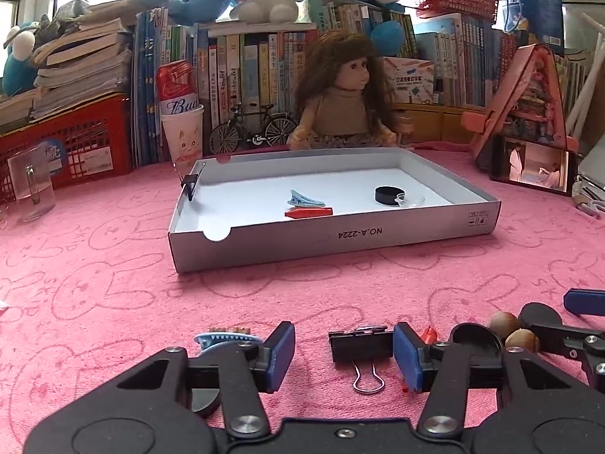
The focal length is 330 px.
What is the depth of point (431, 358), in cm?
10.3
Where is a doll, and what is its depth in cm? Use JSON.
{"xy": [344, 100], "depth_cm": 51.4}
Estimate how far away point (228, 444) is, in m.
0.05
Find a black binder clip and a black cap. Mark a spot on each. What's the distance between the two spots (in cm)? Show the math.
Black binder clip: at (360, 350), depth ~ 16.7 cm
Black cap: at (389, 195), depth ~ 36.6 cm
Difference across the image ~ 12.2 cm
Depth difference = 36.6 - 16.7 = 19.9 cm
Total distance = sqrt(difference across the image**2 + depth difference**2) = sqrt(12.2**2 + 19.9**2) = 23.3 cm
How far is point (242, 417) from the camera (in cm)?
6.2
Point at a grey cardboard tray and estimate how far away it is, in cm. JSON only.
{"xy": [339, 236], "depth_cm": 26.0}
